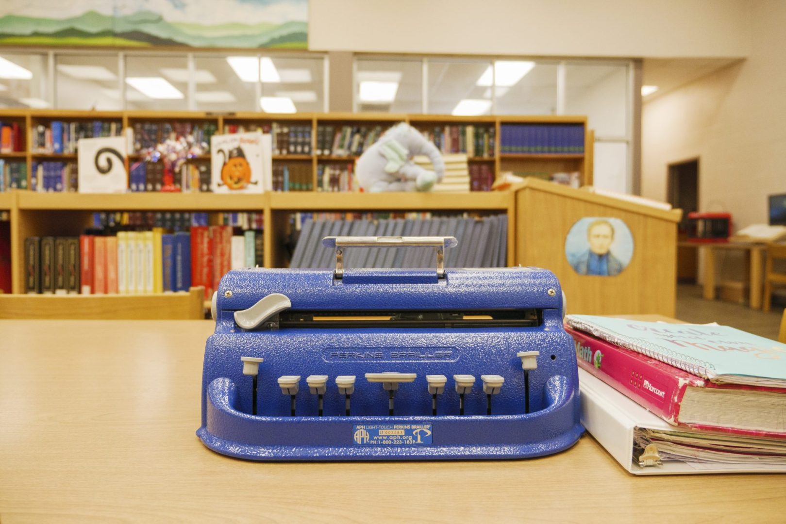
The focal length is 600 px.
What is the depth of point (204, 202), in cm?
223.1
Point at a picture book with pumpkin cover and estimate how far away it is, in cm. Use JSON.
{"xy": [241, 162], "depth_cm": 242.3}
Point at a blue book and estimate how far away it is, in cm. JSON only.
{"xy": [182, 262], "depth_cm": 233.9}
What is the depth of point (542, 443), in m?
0.941
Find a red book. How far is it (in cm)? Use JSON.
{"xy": [202, 259], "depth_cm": 236.5}
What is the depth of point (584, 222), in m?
2.235
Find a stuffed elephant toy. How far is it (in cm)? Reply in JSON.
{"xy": [399, 162], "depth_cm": 258.7}
